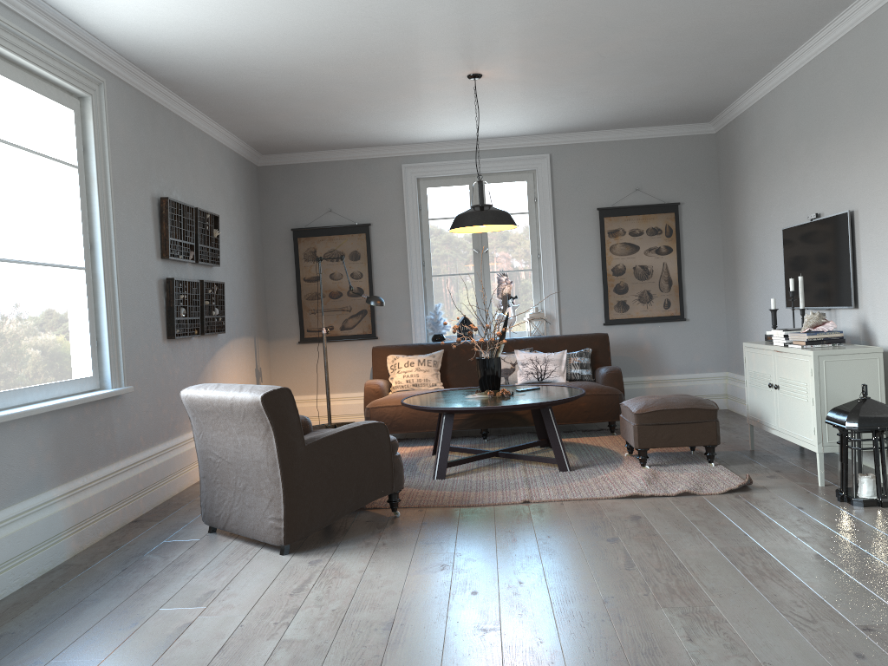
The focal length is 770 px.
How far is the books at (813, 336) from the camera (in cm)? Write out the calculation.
Edge pixels: (788, 335), (843, 335)
True span ~ 33.0 cm
Span in pixels = 843 - 788 = 55 px
Distance = focal length * true span / span in pixels = 770 * 33.0 / 55 = 462.0 cm
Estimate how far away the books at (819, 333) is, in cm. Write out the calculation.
Edge pixels: (788, 333), (843, 332)
True span ~ 33.0 cm
Span in pixels = sqrt((843 - 788)**2 + (333 - 332)**2) = 55 px
Distance = focal length * true span / span in pixels = 770 * 33.0 / 55 = 462.0 cm
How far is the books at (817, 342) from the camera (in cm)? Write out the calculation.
Edge pixels: (789, 344), (845, 341)
True span ~ 33.2 cm
Span in pixels = sqrt((845 - 789)**2 + (344 - 341)**2) = 56 px
Distance = focal length * true span / span in pixels = 770 * 33.2 / 56 = 456.5 cm
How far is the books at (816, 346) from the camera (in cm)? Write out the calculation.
Edge pixels: (788, 345), (844, 346)
True span ~ 33.6 cm
Span in pixels = sqrt((844 - 788)**2 + (346 - 345)**2) = 56 px
Distance = focal length * true span / span in pixels = 770 * 33.6 / 56 = 462.0 cm
